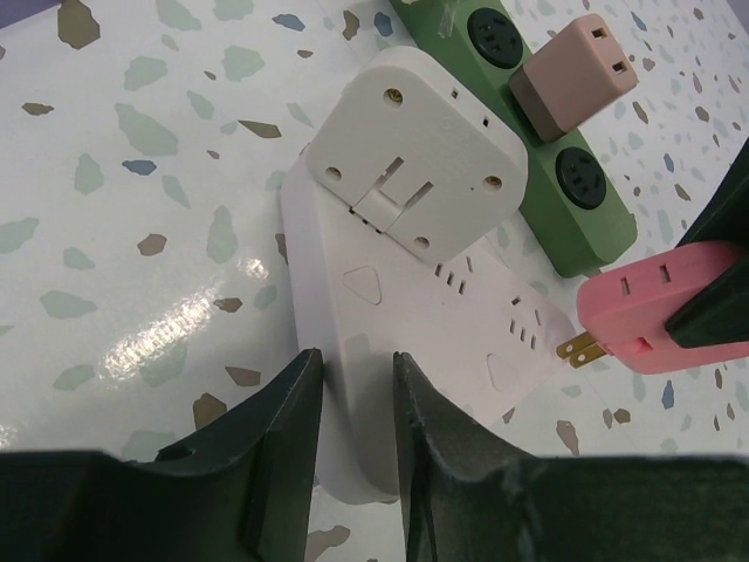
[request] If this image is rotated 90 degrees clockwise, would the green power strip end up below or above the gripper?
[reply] below
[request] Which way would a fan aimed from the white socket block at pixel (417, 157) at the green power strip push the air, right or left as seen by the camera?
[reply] right
